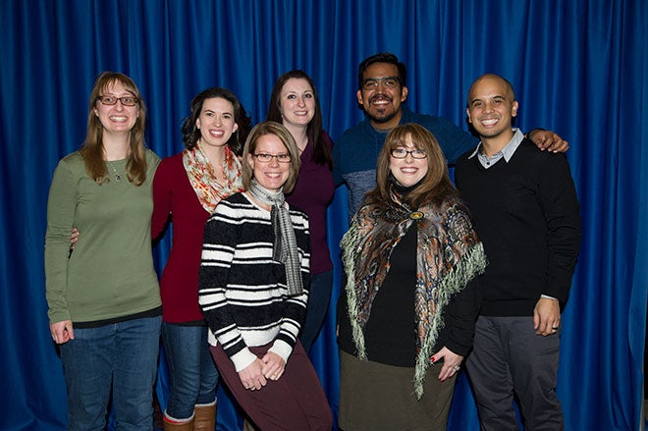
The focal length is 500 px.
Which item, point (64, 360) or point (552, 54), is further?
point (552, 54)

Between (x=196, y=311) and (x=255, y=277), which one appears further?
(x=196, y=311)

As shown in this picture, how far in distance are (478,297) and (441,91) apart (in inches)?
55.7

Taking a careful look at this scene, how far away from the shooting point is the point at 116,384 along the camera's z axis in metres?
2.15

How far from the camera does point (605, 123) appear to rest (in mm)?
2756

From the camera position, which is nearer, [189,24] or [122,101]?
[122,101]

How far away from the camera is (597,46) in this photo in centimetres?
272

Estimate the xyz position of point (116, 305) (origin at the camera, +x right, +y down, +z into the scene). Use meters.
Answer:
(-0.85, 0.37, 2.05)

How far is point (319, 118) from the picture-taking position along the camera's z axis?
256 cm

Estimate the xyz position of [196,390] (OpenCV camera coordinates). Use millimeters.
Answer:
(-589, 810, 2314)

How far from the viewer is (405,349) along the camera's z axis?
6.02 feet

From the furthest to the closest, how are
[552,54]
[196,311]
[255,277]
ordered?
[552,54], [196,311], [255,277]

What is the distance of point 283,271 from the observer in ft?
6.24

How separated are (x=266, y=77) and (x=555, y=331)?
2.06 metres

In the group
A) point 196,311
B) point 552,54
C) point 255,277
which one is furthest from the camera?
point 552,54

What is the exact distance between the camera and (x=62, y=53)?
2973 mm

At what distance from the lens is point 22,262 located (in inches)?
120

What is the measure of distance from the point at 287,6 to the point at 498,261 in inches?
74.7

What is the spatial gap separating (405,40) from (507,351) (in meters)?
1.78

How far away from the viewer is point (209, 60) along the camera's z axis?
2959 mm

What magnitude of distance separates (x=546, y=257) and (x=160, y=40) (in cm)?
242

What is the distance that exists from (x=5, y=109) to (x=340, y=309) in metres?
2.42

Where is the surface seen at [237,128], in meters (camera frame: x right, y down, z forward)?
(-0.41, -0.41, 2.33)
